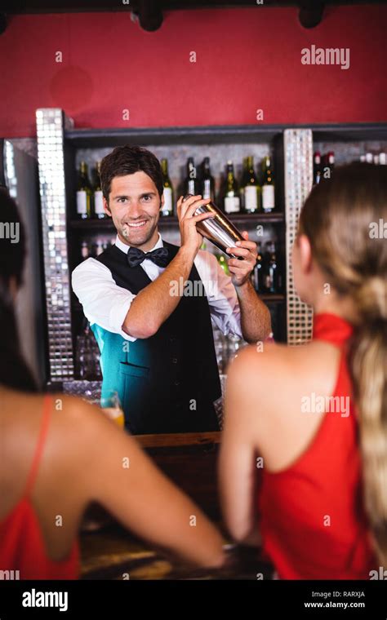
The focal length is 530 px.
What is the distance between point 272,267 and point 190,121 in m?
1.12

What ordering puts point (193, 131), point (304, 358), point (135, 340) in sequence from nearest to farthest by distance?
1. point (304, 358)
2. point (135, 340)
3. point (193, 131)

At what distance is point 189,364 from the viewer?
1975mm

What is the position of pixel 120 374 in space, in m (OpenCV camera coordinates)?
(-0.26, 0.23, 1.90)

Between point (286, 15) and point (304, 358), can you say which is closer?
point (304, 358)

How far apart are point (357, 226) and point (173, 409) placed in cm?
121

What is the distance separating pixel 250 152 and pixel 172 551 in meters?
3.01

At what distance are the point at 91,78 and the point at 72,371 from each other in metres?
1.92

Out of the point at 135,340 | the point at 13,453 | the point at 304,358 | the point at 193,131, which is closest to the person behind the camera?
the point at 13,453

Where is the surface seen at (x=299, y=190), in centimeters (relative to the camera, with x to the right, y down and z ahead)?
(63, -71, 317)

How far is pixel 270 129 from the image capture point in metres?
3.15

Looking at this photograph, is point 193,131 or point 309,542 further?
point 193,131

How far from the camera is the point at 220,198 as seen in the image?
3.46 meters

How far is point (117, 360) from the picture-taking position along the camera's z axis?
191cm

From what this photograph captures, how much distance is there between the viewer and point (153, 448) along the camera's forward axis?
1.46 metres

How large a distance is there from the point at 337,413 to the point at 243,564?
31 centimetres

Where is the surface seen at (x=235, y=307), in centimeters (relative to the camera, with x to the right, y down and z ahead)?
(16, -1, 207)

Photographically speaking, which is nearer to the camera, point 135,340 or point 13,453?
point 13,453

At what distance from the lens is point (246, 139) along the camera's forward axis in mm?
3318

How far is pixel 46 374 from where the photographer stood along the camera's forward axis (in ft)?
11.7

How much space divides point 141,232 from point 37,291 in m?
1.58

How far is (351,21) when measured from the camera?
3.53 metres

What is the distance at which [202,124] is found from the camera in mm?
3531
